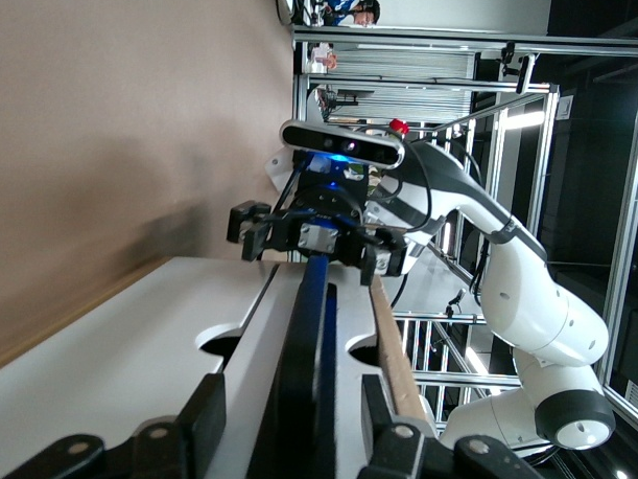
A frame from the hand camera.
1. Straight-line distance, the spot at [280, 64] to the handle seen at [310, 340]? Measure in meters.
About 1.111 metres.
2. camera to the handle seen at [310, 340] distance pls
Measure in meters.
About 0.154 metres.
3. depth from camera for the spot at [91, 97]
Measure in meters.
About 0.271 metres.
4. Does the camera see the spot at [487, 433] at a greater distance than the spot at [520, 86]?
No.
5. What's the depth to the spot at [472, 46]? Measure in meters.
About 1.268 metres.
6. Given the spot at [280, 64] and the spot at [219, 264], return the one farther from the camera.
The spot at [280, 64].
